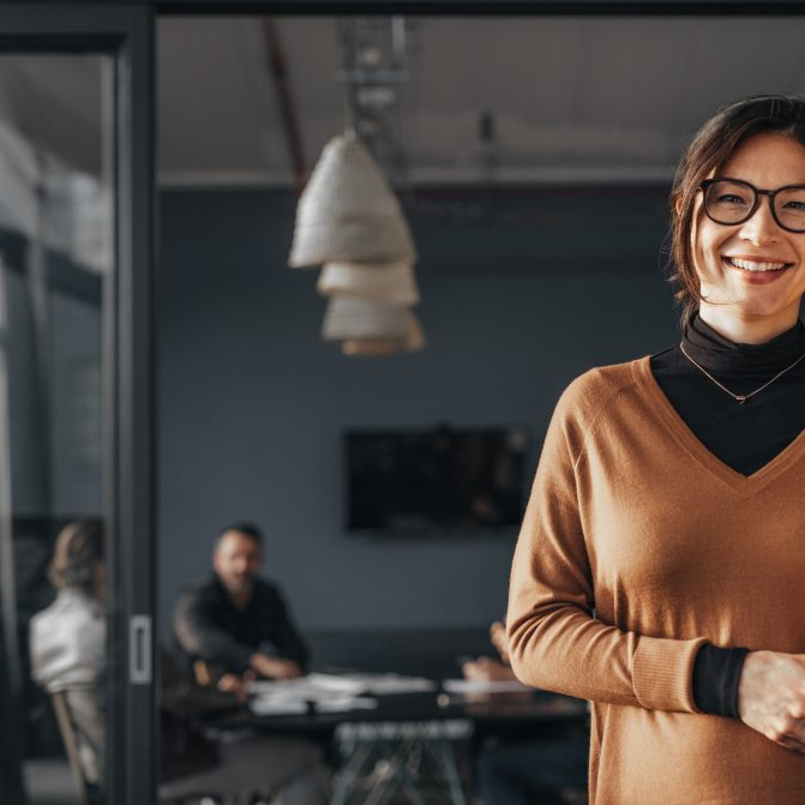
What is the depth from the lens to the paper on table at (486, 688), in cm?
477.0
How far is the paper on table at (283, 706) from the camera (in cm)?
451.6
